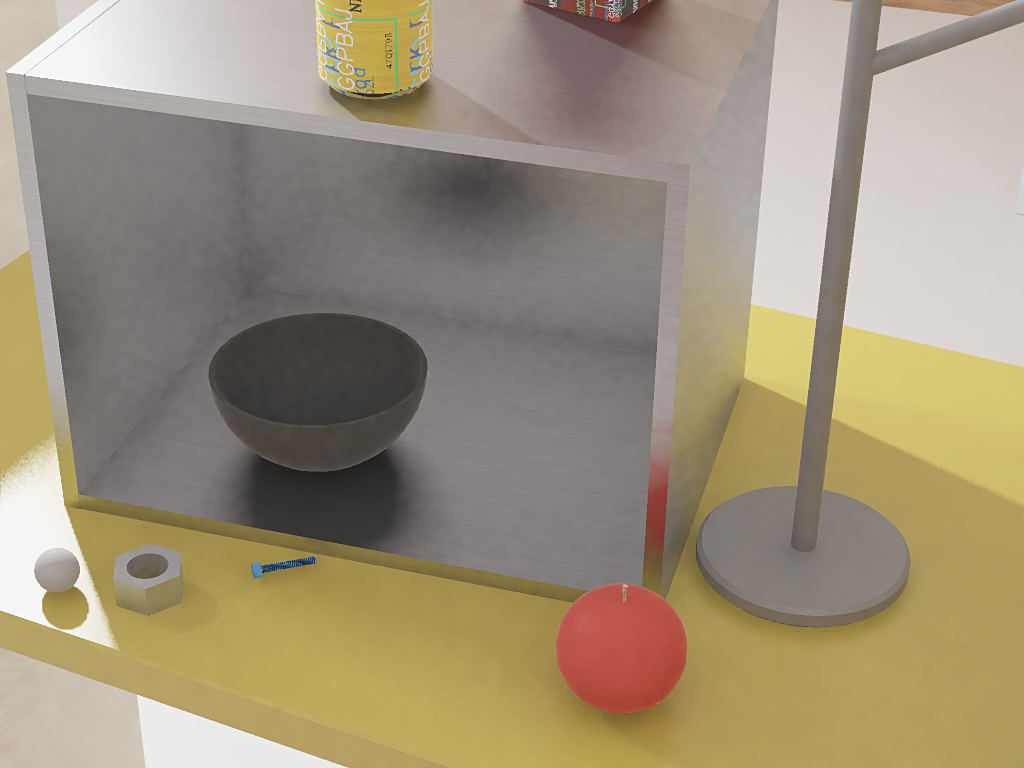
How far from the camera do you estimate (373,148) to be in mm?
1362

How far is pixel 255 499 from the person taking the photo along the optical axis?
4.012ft

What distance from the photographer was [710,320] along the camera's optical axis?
1.155 m

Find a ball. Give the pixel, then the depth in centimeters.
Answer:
(57, 570), 114.2 centimeters

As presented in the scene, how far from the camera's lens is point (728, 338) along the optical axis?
1.252m

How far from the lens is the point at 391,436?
1223 mm

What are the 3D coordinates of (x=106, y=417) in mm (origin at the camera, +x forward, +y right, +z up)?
(1246, -261, -22)

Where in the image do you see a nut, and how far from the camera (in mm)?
(148,579), 1138 mm

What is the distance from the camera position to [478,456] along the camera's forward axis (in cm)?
126.7

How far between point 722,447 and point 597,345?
0.138m

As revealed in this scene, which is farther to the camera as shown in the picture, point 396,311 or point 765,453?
point 396,311

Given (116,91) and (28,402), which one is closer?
(116,91)

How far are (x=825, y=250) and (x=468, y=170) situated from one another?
0.351 metres

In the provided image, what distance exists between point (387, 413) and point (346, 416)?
100 millimetres

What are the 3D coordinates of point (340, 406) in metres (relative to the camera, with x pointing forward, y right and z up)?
(1.304, -0.116, -0.015)

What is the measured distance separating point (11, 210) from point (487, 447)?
0.578m

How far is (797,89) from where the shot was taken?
3816 millimetres

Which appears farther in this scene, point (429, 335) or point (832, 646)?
point (429, 335)

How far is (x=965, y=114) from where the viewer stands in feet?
12.223
